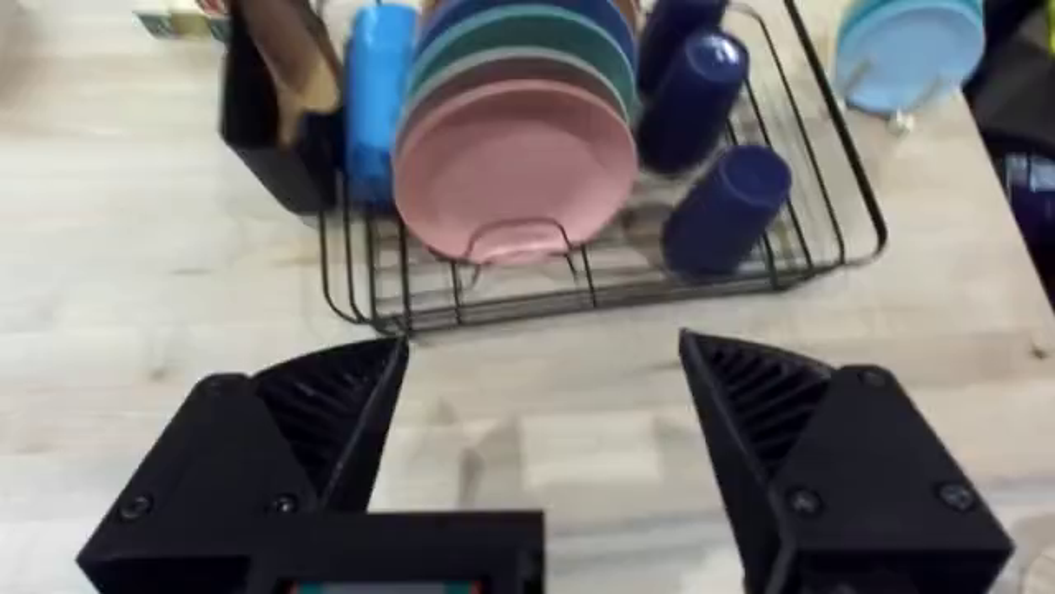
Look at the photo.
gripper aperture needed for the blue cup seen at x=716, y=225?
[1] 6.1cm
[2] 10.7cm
1
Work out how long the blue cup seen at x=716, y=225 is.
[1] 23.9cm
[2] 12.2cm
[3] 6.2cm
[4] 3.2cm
2
